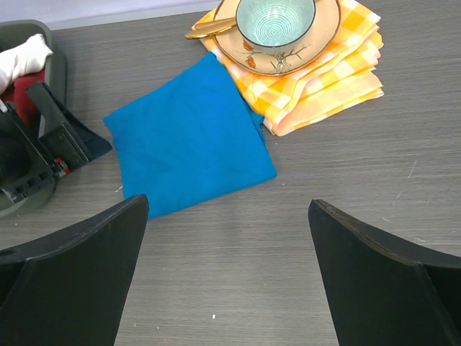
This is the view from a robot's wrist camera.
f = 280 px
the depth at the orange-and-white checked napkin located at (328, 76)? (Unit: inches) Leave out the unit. 16.5
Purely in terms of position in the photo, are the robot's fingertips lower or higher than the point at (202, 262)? higher
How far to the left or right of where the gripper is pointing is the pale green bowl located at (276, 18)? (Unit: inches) right: 2.6
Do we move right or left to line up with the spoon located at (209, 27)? left
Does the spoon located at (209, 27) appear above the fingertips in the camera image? yes
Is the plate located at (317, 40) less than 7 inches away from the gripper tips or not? no
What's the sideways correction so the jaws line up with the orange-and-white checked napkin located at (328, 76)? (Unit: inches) right: 5.7
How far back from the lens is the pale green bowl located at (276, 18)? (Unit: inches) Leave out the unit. 16.2
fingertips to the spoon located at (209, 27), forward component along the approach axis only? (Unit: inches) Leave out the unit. 15.5
